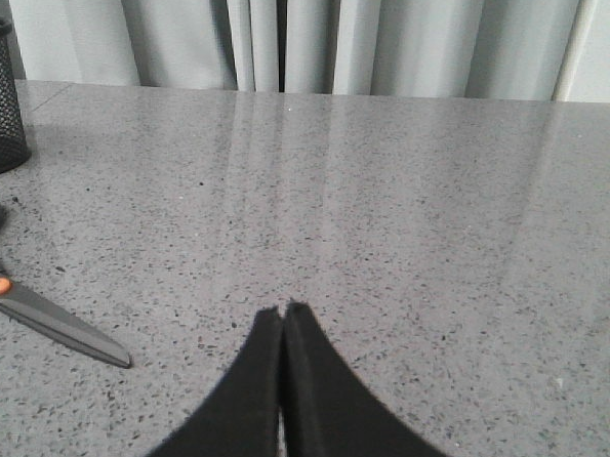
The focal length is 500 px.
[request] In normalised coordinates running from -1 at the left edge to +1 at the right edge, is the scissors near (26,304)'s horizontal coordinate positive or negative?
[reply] negative
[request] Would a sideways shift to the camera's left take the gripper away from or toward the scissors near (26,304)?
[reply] toward
